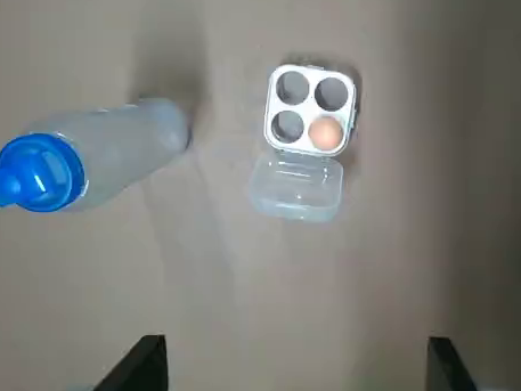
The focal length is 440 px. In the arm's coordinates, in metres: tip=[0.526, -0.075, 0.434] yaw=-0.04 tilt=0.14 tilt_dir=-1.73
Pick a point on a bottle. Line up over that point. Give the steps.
Bottle: at (74, 160)
Spot straight below the gripper: (327, 155)
Offset right in the image ≈ -0.199 m
Offset up in the image ≈ 0.031 m
Image right, in the arm's axes = (cos(yaw), sin(yaw)) = (cos(-0.04), sin(-0.04)) = (0.999, -0.040)
Image up, in the arm's axes = (-sin(yaw), cos(yaw)) = (0.040, 0.999)
Move = offset right × image right + offset up × image up = -0.199 × (0.999, -0.040) + 0.031 × (0.040, 0.999) = (-0.198, 0.039) m
New position = tip + move = (0.526, -0.075) + (-0.198, 0.039) = (0.328, -0.036) m
Distance to move = √((-0.198)² + 0.039²) = 0.202 m
Lined up before the move (within 0.02 m)? 0.202 ≥ 0.02, so no
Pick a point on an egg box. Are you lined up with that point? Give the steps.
Egg box: at (296, 179)
Spot straight below the gripper: (327, 155)
Offset right in the image ≈ -0.035 m
Offset up in the image ≈ -0.022 m
Image right, in the arm's axes = (cos(yaw), sin(yaw)) = (cos(-0.04), sin(-0.04)) = (0.999, -0.040)
Image up, in the arm's axes = (-sin(yaw), cos(yaw)) = (0.040, 0.999)
Move = offset right × image right + offset up × image up = -0.035 × (0.999, -0.040) + (-0.022) × (0.040, 0.999) = (-0.036, -0.021) m
New position = tip + move = (0.526, -0.075) + (-0.036, -0.021) = (0.490, -0.096) m
Distance to move = √((-0.036)² + (-0.021)²) = 0.042 m
Lined up (within 0.02 m)? 0.042 ≥ 0.02, so no
